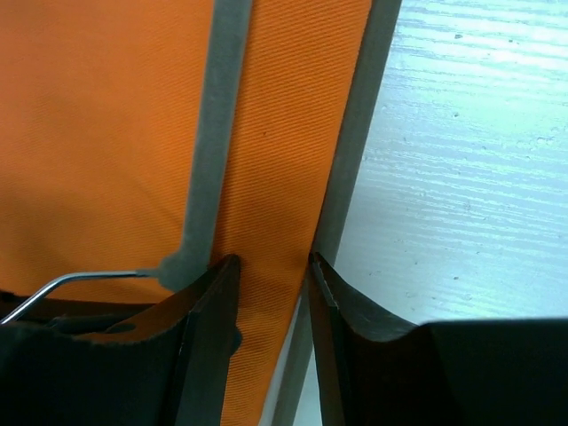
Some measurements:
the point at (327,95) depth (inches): 5.1
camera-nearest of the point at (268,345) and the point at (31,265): point at (268,345)
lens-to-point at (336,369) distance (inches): 2.5
